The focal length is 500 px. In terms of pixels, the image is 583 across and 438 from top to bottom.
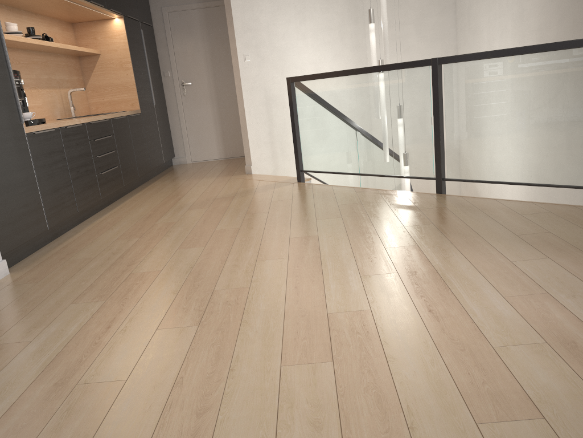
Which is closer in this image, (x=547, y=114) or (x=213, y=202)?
(x=547, y=114)

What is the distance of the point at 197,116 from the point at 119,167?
231 centimetres

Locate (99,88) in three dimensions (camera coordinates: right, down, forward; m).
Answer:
(-2.25, -1.53, 5.92)

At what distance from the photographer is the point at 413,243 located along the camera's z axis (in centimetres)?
283

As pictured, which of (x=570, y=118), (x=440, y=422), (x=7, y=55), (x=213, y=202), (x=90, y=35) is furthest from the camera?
(x=90, y=35)

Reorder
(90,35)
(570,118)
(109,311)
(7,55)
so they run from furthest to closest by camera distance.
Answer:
(90,35) → (7,55) → (570,118) → (109,311)

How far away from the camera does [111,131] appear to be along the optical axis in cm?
502

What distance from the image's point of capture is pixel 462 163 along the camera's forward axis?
371 centimetres

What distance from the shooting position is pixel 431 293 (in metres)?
2.17

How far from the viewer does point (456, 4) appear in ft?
22.1

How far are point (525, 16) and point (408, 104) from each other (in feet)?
6.17

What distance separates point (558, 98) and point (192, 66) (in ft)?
16.8

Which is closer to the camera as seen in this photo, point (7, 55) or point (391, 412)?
point (391, 412)

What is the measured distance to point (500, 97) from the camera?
3388mm

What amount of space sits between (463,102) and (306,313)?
2235 millimetres

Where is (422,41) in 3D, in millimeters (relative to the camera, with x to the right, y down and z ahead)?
(1784, -2421, 6893)

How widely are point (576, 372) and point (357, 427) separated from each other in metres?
0.70

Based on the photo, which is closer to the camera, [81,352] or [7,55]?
[81,352]

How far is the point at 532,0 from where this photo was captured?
4602mm

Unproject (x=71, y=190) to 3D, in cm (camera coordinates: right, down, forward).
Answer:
(-177, -23, 406)

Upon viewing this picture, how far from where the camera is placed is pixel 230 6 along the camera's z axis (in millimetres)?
5337

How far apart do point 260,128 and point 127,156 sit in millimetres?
1499

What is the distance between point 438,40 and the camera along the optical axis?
689 centimetres
